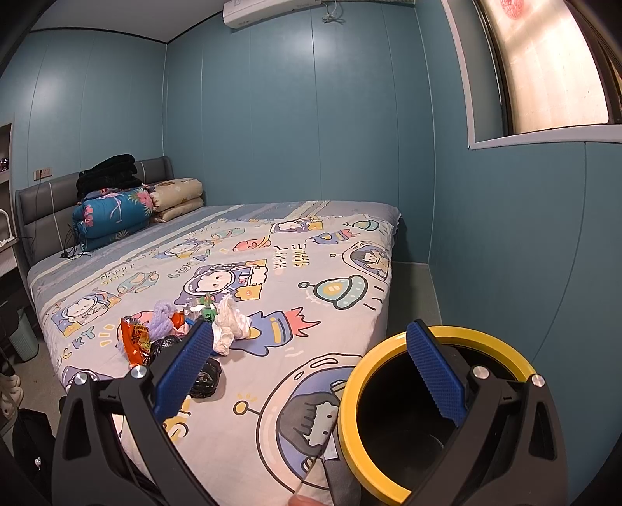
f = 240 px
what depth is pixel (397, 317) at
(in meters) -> Approximately 1.179 m
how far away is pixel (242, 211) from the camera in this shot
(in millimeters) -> Approximately 1720 mm
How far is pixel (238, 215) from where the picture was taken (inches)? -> Approximately 62.3 in
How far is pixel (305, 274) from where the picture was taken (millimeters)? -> Approximately 666 mm
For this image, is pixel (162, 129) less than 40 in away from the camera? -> No
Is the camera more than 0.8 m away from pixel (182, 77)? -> Yes
